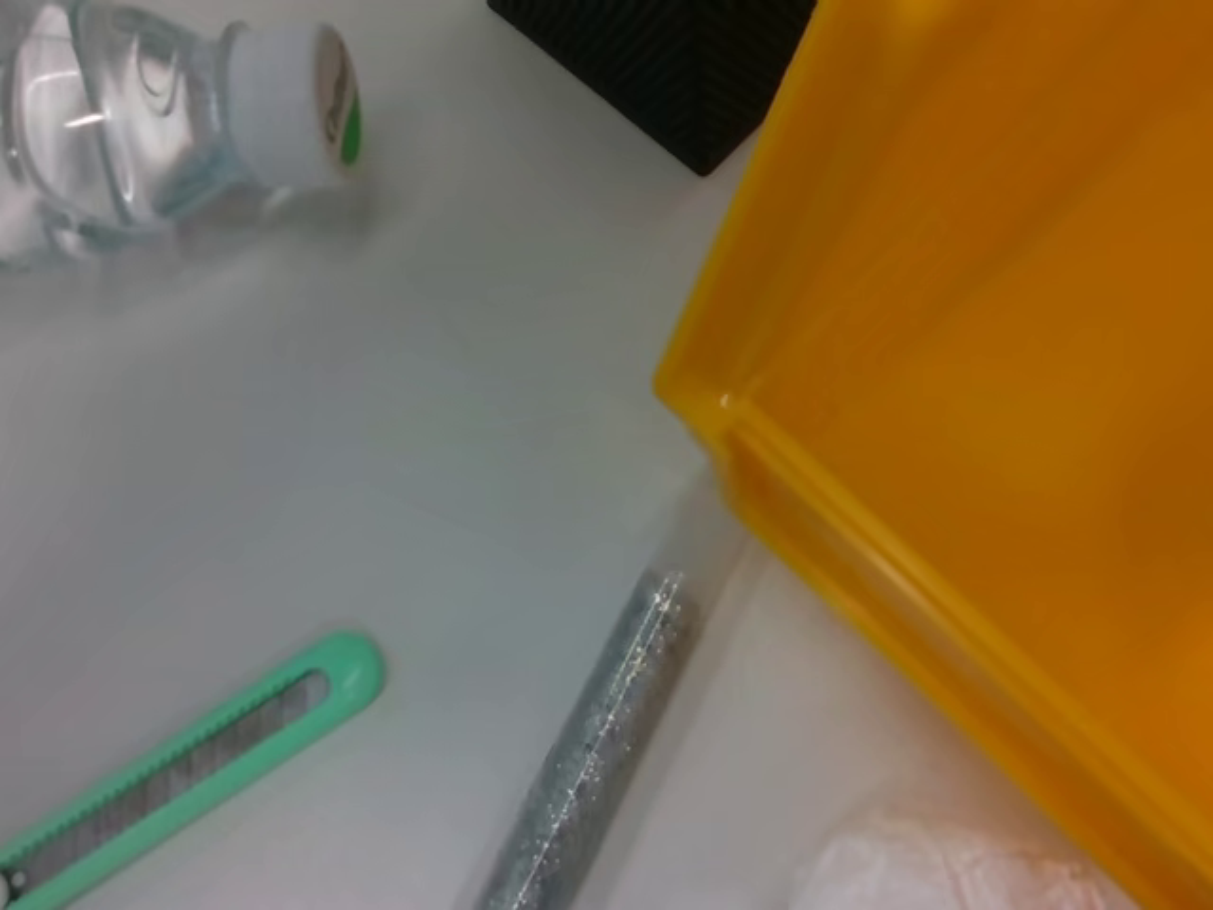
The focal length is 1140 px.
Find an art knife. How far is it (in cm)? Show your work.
Pixel: (190, 778)
Opposite edges: (166, 741), (211, 809)
Size in pixels = √((211 − 166)² + (809 − 741)²) = 82 px
Real size ≈ 1.6 cm
Depth = focal length × real size / size in pixels = 1140 × 1.6 / 82 = 22.2 cm
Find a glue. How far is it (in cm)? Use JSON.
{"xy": [597, 747], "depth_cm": 21.6}
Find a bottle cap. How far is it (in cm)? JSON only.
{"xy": [283, 95], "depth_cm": 22.2}
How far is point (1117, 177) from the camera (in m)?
0.24
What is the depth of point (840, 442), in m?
0.23
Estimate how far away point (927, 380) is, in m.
0.23
